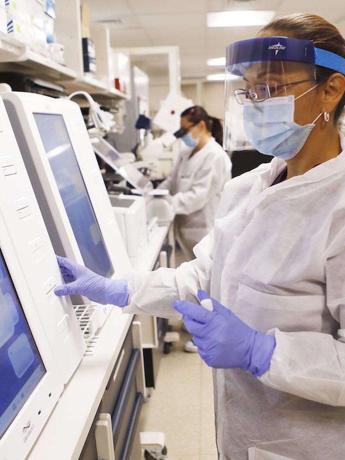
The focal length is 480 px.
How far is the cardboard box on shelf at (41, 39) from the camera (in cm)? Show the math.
Edge pixels: (36, 25), (41, 55)
Physical span ≈ 10.6 cm
Apparent span = sqrt((41 - 36)^2 + (55 - 25)^2) = 30 px
Distance = focal length * physical span / apparent span = 480 * 10.6 / 30 = 169.6 cm
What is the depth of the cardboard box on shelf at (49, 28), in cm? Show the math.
Edge pixels: (48, 14), (49, 43)
Physical span ≈ 11.1 cm
Apparent span = sqrt((49 - 48)^2 + (43 - 14)^2) = 29 px
Distance = focal length * physical span / apparent span = 480 * 11.1 / 29 = 183.7 cm
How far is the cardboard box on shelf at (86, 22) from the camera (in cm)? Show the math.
Edge pixels: (85, 4), (85, 38)
Physical span ≈ 19.6 cm
Apparent span = 38 - 4 = 34 px
Distance = focal length * physical span / apparent span = 480 * 19.6 / 34 = 276.7 cm
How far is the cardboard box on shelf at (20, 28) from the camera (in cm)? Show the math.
Edge pixels: (16, 13), (16, 41)
Physical span ≈ 8.4 cm
Apparent span = 41 - 13 = 28 px
Distance = focal length * physical span / apparent span = 480 * 8.4 / 28 = 144.0 cm
